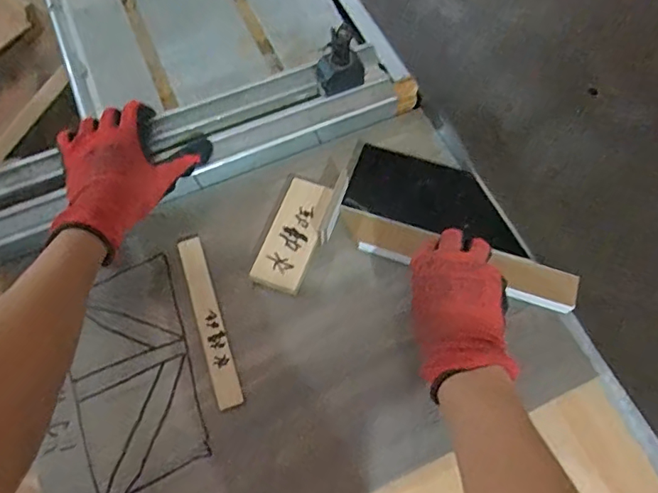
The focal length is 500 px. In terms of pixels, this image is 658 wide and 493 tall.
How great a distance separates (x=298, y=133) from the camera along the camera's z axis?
1.897ft

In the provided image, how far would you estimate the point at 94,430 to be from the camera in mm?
466

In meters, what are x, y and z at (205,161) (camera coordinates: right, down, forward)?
(-0.134, -0.093, 0.550)

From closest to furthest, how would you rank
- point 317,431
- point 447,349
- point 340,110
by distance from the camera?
point 447,349
point 317,431
point 340,110

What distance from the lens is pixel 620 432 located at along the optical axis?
0.480 meters

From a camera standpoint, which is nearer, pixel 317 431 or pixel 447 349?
pixel 447 349

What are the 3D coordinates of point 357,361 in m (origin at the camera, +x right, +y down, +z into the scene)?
(0.027, 0.110, 0.481)

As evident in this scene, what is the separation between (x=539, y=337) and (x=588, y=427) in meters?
0.092

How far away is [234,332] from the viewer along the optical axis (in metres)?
0.495

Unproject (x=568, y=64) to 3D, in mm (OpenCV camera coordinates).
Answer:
(320, -243, 674)

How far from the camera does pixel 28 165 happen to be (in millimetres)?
531

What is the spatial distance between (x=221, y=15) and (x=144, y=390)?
521 millimetres

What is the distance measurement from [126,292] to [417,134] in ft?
1.213

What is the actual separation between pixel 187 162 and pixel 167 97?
198mm

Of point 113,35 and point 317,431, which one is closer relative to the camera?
point 317,431

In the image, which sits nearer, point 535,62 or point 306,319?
point 306,319

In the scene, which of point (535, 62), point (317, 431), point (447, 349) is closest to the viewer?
point (447, 349)

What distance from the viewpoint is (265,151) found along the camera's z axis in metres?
0.572

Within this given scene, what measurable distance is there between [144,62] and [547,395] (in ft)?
2.106

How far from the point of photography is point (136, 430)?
1.514ft

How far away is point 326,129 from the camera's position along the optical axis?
584 mm

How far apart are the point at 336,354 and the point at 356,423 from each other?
0.066m

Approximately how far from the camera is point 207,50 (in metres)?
0.692
